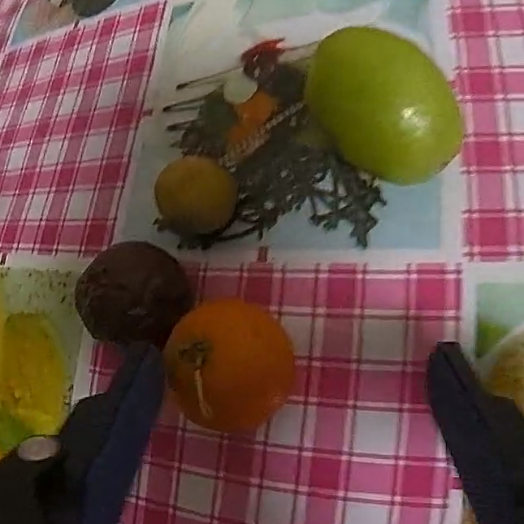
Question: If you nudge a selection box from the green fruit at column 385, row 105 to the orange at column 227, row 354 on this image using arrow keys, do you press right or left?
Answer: Left

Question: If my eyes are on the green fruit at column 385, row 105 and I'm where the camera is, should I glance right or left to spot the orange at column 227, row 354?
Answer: Left

